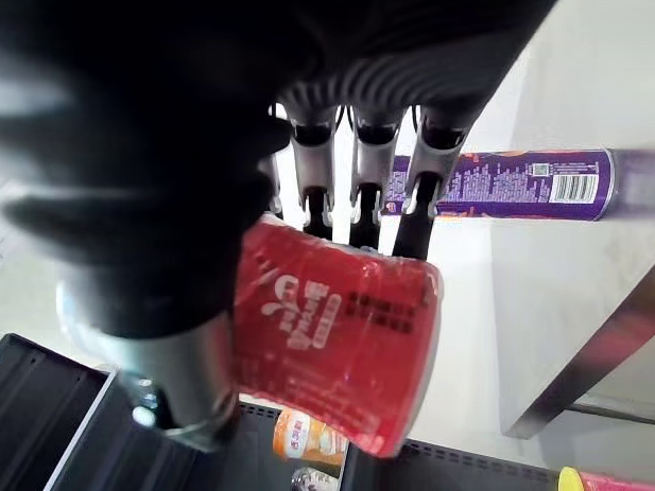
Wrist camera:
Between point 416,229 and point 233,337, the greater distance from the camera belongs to point 416,229.
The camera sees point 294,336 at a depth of eighty-eight millimetres.
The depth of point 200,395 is seventy-two millimetres.
